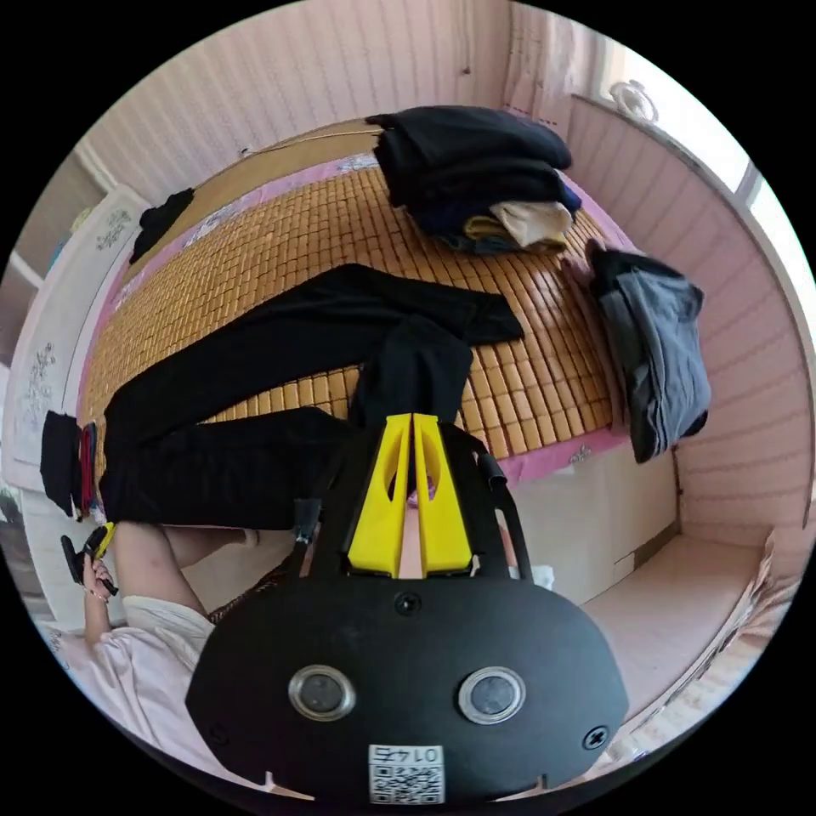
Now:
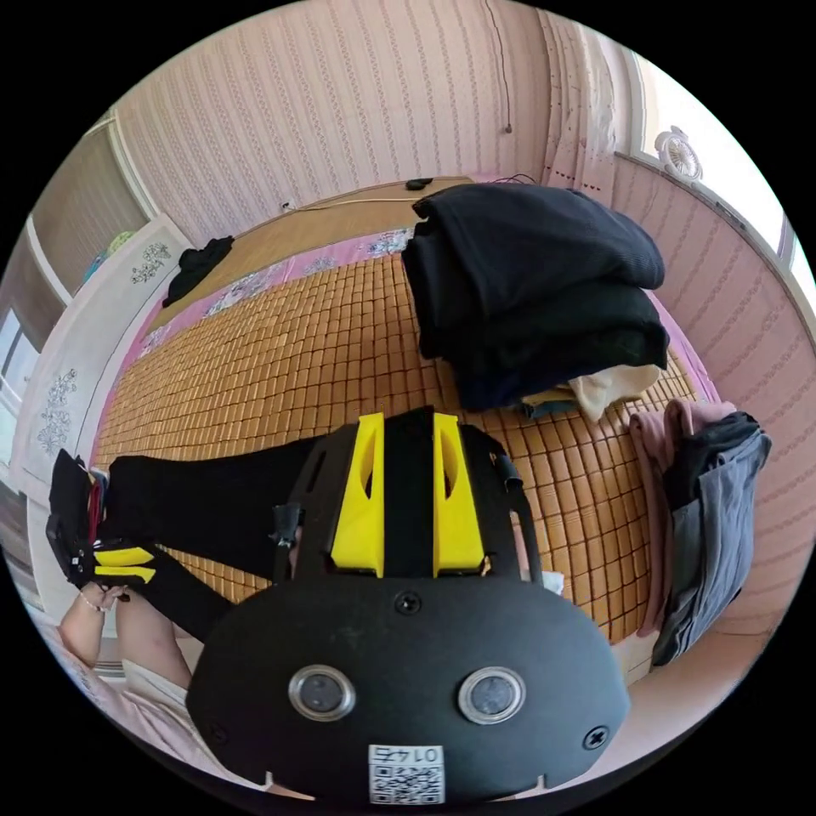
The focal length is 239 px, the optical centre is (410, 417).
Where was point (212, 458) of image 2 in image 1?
[212, 333]
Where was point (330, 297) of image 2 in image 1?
[307, 203]
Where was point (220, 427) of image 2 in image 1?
[216, 311]
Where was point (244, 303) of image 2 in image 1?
[223, 226]
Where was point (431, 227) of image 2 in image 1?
[389, 125]
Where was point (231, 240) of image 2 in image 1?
[191, 191]
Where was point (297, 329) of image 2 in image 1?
[280, 227]
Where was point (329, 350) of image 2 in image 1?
[312, 233]
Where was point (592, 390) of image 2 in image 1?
[514, 220]
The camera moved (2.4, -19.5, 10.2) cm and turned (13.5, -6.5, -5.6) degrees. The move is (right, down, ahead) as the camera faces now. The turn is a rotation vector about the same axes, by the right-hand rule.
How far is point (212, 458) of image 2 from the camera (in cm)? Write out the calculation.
Match in image 1: (212, 333)
Lens distortion: too large to triangulate
Depth by eye ≈ 36.5 cm
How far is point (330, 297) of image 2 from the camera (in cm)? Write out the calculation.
Match in image 1: (307, 203)
Lens distortion: too large to triangulate
Depth by eye ≈ 51.8 cm
